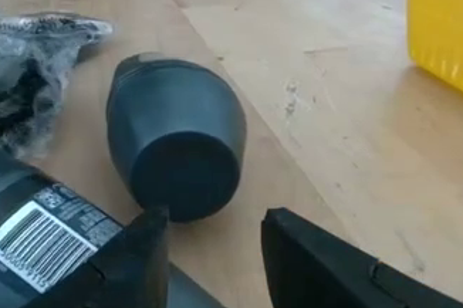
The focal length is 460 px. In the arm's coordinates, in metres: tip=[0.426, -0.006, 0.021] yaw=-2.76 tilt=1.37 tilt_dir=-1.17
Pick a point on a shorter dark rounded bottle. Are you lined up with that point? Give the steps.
Shorter dark rounded bottle: pixel (173, 135)
Going straight down, the gripper lands at: (215, 304)
Gap right in the picture ≈ -0.008 m
Gap up in the picture ≈ 0.024 m
Picture right, in the arm's axes = (cos(yaw), sin(yaw)) = (cos(-2.76), sin(-2.76)) = (-0.928, -0.372)
Picture up, in the arm's axes = (-sin(yaw), cos(yaw)) = (0.372, -0.928)
Move = gap right × picture right + gap up × picture up = -0.008 × (-0.928, -0.372) + 0.024 × (0.372, -0.928) = (0.016, -0.019) m
New position = tip + move = (0.426, -0.006) + (0.016, -0.019) = (0.442, -0.025) m
Length of the move = √(0.016² + (-0.019)²) = 0.025 m
Lined up (within 0.02 m)? 0.025 ≥ 0.02, so no
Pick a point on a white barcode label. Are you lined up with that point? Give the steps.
White barcode label: pixel (43, 246)
Going straight down, the gripper lands at: (215, 304)
Gap right in the picture ≈ -0.038 m
Gap up in the picture ≈ -0.008 m, ignoring height (the point only appears above the landing spot because of the viewpoint)
Picture right, in the arm's axes = (cos(yaw), sin(yaw)) = (cos(-2.76), sin(-2.76)) = (-0.928, -0.372)
Picture up, in the arm's axes = (-sin(yaw), cos(yaw)) = (0.372, -0.928)
Move = gap right × picture right + gap up × picture up = -0.038 × (-0.928, -0.372) + (-0.008) × (0.372, -0.928) = (0.032, 0.022) m
New position = tip + move = (0.426, -0.006) + (0.032, 0.022) = (0.458, 0.016) m
Length of the move = √(0.032² + 0.022²) = 0.039 m
Lined up (within 0.02 m)? 0.039 ≥ 0.02, so no
